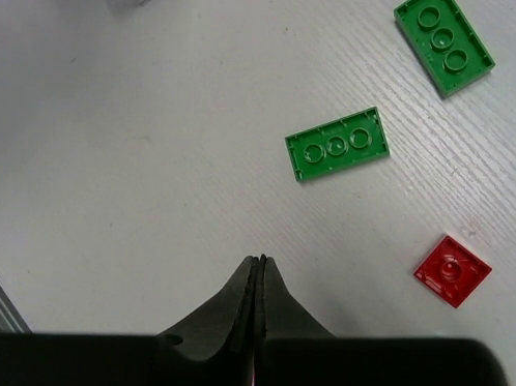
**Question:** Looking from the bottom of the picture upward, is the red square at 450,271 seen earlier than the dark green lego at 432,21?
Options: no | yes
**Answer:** yes

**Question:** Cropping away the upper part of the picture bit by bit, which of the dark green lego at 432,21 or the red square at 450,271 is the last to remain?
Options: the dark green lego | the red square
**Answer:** the red square

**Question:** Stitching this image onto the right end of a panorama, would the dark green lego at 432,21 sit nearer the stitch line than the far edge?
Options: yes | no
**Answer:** no

